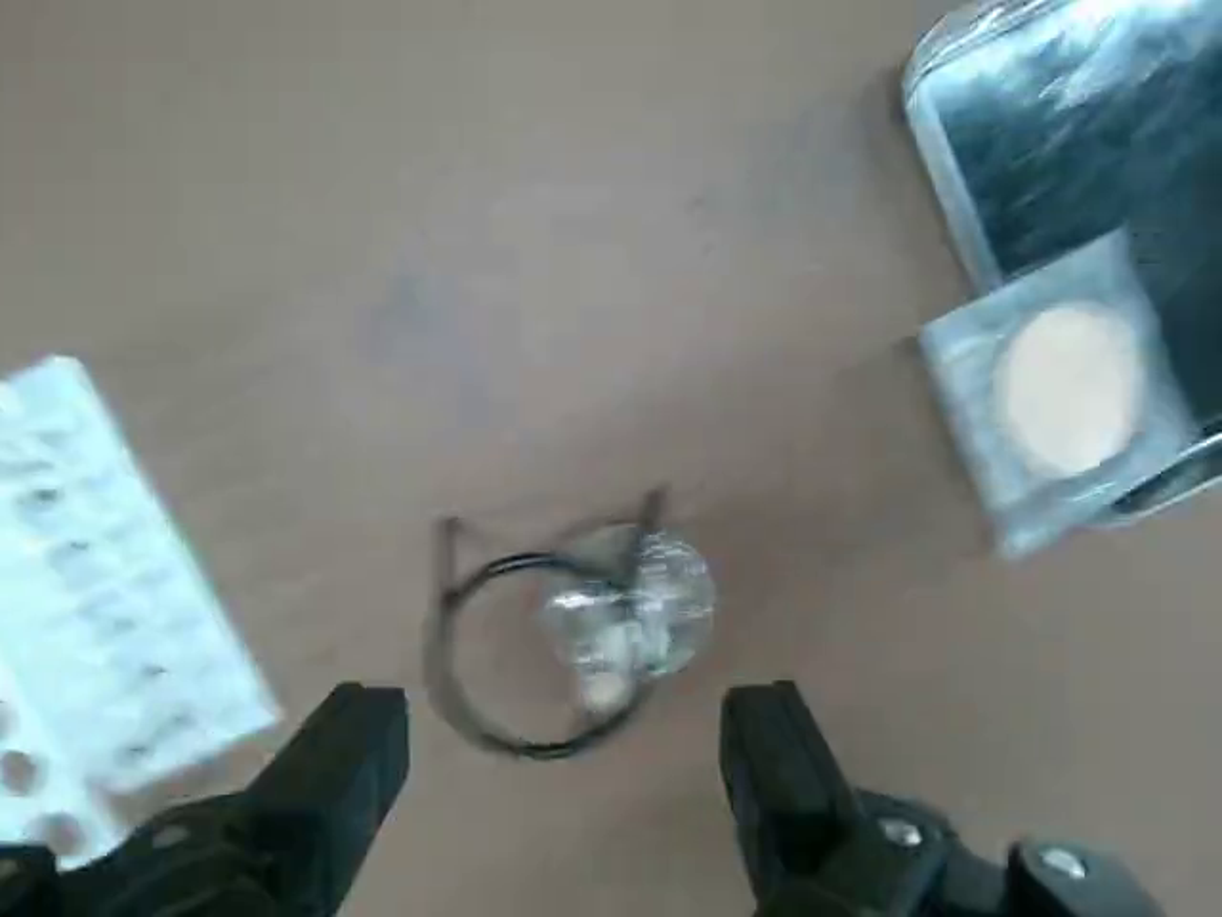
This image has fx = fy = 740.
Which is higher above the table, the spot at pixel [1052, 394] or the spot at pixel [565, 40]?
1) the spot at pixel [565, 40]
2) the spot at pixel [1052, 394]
2
